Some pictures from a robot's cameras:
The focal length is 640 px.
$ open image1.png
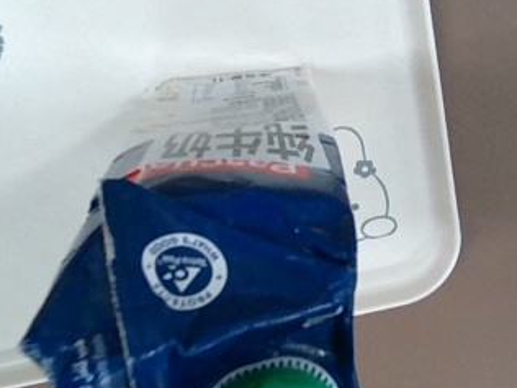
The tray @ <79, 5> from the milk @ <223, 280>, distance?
Around 19.5 cm, point to point.
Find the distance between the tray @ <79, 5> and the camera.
About 27.8 cm from the camera.
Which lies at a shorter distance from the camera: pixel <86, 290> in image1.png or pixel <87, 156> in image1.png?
The closer one is pixel <86, 290> in image1.png.
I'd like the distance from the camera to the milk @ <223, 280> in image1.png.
12.6 cm.
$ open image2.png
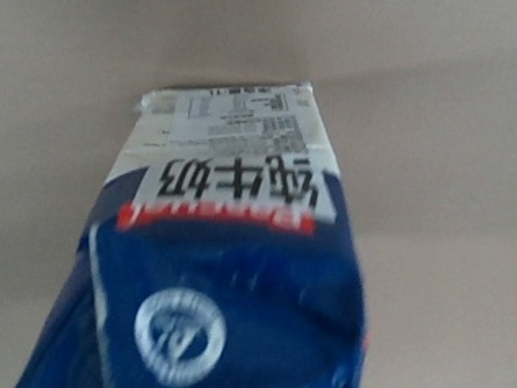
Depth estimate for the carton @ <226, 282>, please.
That's 12.5 cm.
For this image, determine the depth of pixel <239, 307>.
It's about 12.2 cm away.
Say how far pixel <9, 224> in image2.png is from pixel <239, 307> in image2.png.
Just about 22.4 cm.
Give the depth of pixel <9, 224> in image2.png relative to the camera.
Estimated at 31.3 cm.
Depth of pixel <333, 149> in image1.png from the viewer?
The depth is 17.5 cm.
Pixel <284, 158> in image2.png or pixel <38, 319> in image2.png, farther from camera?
Probably pixel <38, 319> in image2.png.
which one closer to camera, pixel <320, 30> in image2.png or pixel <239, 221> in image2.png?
It's pixel <239, 221> in image2.png.
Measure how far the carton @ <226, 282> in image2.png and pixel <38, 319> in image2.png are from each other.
About 24.3 cm.
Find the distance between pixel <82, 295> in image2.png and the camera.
It's 12.5 cm away.
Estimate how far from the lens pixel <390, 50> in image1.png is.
Looks like 28.6 cm.
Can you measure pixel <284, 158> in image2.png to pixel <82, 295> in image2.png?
I get 7.8 cm.
